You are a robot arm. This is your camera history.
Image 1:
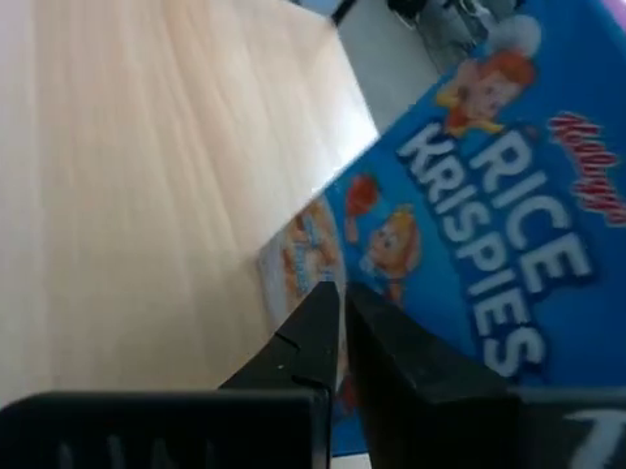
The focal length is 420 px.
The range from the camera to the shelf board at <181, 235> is 144 mm.
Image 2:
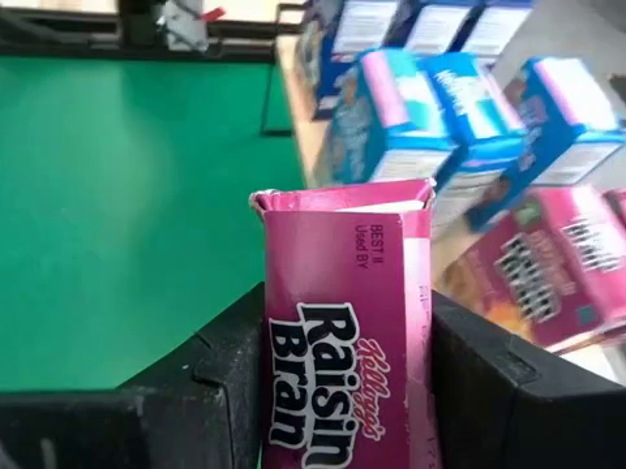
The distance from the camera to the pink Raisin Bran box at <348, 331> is 79 mm.
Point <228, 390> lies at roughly 62 mm from the camera.
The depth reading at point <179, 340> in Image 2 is 405 mm.
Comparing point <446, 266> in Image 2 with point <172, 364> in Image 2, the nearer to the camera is point <172, 364> in Image 2.
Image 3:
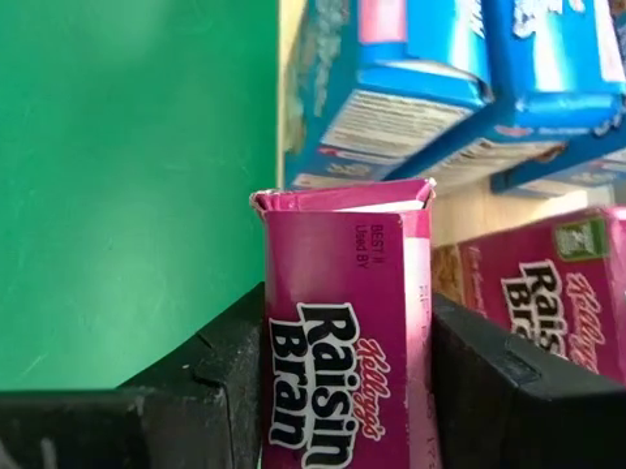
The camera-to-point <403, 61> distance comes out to 113 mm.
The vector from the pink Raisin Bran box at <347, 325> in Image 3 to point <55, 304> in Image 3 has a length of 327 mm.
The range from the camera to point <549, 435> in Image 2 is 52 mm.
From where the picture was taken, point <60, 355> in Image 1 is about 109 mm away.
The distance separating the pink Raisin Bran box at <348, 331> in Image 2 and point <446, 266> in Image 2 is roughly 271 mm.
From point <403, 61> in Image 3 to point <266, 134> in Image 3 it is 284 mm.
